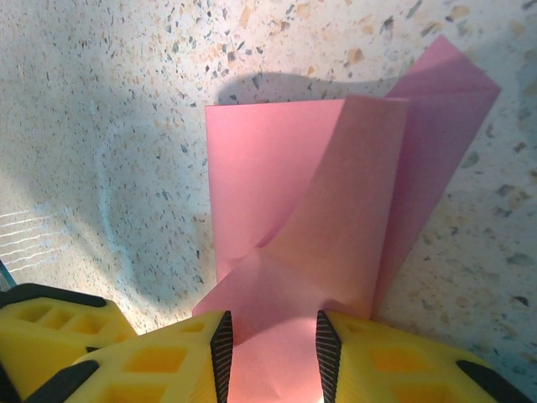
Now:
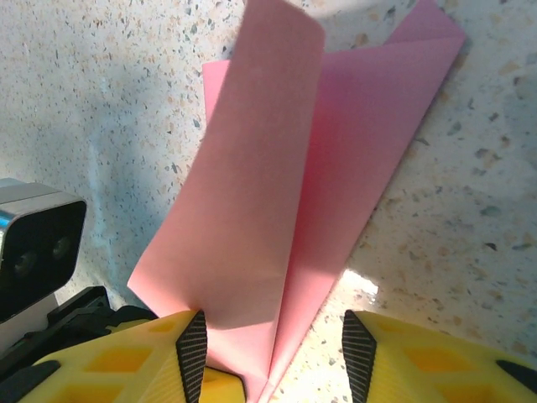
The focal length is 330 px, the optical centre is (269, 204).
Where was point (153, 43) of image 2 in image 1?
[136, 63]
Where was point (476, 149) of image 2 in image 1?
[498, 185]
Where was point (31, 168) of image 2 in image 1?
[33, 189]
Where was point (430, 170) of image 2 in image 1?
[443, 207]
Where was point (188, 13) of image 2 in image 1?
[168, 31]
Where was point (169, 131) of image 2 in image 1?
[158, 156]
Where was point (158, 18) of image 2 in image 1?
[139, 37]
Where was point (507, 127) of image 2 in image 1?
[536, 159]
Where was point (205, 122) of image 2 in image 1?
[192, 148]
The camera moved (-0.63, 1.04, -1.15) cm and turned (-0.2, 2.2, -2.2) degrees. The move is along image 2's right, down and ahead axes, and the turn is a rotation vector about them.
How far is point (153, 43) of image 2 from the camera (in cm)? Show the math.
Same point in image 1: (136, 63)
Lens distortion: small
Without the rotation = (136, 63) rotated by (0.2, -2.2, 2.2) degrees = (126, 54)
Shift in x = 126 - 153 = -27 px
Pixels from centre = 126 - 269 = -143 px
Depth = (focal length × move right - pixels from centre × move ahead) / shift = (330 × (-0.63) - (-143) × (-1.15)) / (-27) = (-207.9 - 164.45) / (-27) = -372.35 / (-27) = 13.8 cm
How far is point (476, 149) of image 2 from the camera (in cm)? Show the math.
Same point in image 1: (498, 185)
Lens distortion: small
Without the rotation = (498, 185) rotated by (0.2, -2.2, 2.2) degrees = (480, 193)
Shift in y = 193 - 149 = 44 px
Pixels from centre = 193 - 204 = -11 px
Depth = (focal length × move down - pixels from centre × move ahead) / shift = (330 × 1.04 - (-11) × (-1.15)) / 44 = (343.2 - 12.65) / 44 = 330.55 / 44 = 7.5 cm
